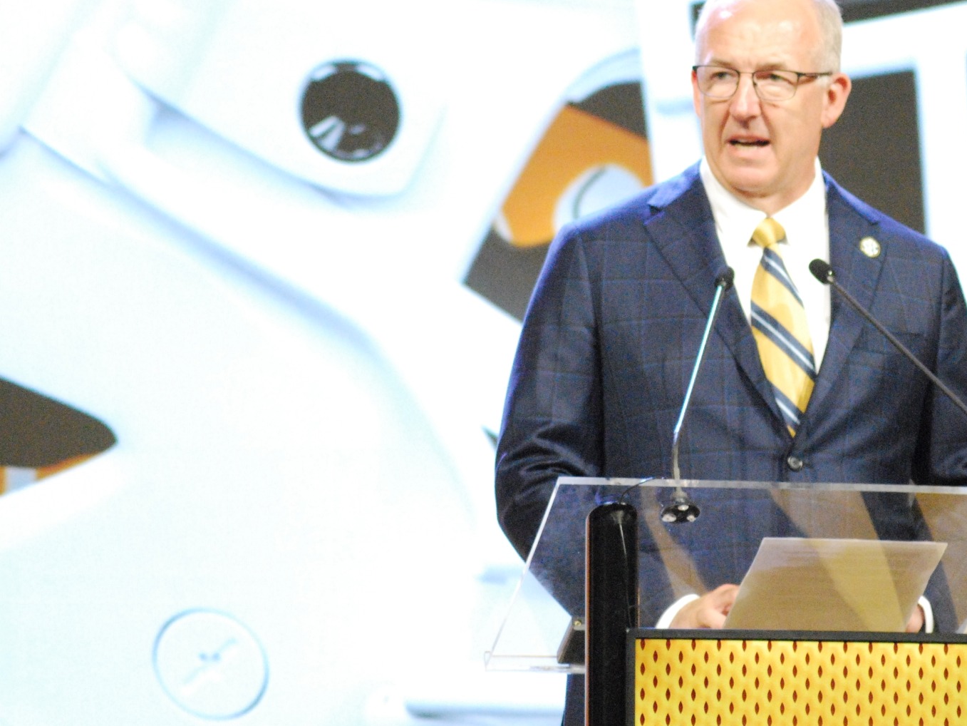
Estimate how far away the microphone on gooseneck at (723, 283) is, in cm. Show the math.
Edge pixels: (716, 277), (677, 523)
True size ≈ 23.4 cm
Size in pixels = √((716 - 677)² + (523 - 277)²) = 249 px
Focal length ≈ 5820 px
Depth = focal length · true size / size in pixels = 5820 · 23.4 / 249 = 546.9 cm
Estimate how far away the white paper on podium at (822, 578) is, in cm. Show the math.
Edge pixels: (725, 626), (945, 544)
True size ≈ 22.1 cm
Size in pixels = √((945 - 725)² + (626 - 544)²) = 235 px
Depth = focal length · true size / size in pixels = 5820 · 22.1 / 235 = 547.3 cm
